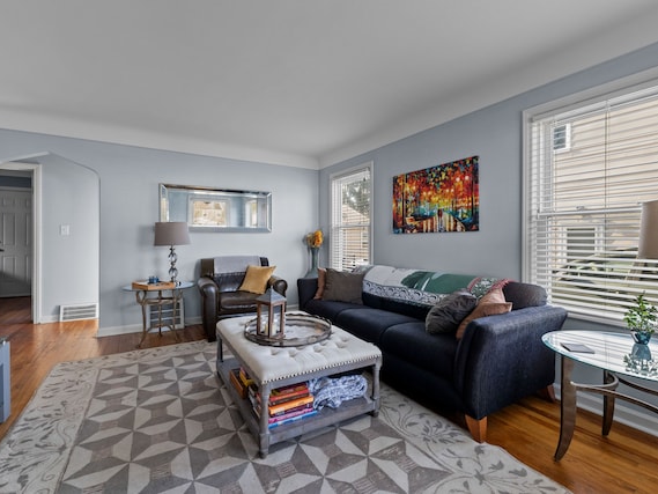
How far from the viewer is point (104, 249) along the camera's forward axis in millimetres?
3962

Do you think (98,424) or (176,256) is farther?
(176,256)

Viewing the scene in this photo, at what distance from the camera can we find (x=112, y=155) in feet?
13.0

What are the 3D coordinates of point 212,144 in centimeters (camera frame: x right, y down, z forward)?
(-162, -143, 451)

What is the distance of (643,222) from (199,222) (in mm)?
4397

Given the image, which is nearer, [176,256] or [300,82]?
[300,82]

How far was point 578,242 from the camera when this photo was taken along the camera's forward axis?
2408 millimetres

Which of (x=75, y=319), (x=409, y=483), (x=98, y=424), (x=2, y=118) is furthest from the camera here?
(x=75, y=319)

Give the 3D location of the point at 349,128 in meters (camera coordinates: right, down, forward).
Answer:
(0.25, -1.45, 4.03)

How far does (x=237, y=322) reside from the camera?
8.48 feet

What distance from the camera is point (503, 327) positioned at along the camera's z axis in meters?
1.89

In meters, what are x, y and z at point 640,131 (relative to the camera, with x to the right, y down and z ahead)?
(1.98, -0.74, 2.12)

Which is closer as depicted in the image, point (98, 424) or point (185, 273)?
point (98, 424)

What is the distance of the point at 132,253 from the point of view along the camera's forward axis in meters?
4.09

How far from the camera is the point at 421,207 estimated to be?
356 cm

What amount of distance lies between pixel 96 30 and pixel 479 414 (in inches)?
132

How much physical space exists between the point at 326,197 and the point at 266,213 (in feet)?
3.27

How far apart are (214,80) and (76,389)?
2.70 meters

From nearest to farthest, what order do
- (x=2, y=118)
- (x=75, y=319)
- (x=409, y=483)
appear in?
(x=409, y=483) → (x=2, y=118) → (x=75, y=319)

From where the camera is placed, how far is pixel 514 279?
107 inches

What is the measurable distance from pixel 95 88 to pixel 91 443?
9.39ft

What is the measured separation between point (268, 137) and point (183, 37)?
6.93ft

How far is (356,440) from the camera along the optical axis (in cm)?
189
